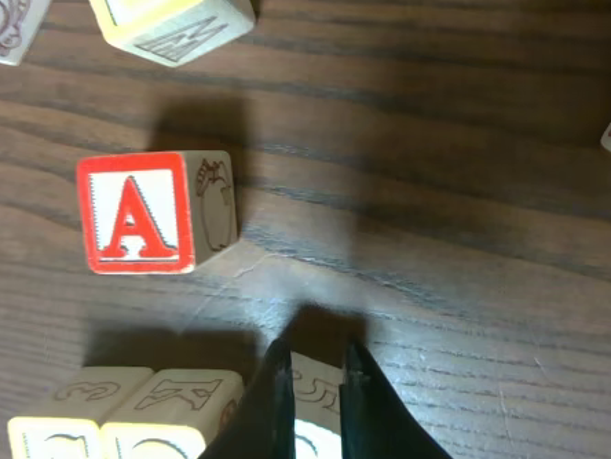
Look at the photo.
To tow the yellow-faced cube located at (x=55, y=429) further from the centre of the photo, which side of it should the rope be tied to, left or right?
Left.
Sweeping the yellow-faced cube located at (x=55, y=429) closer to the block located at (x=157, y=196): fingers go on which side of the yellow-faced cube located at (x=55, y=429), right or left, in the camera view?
Left.
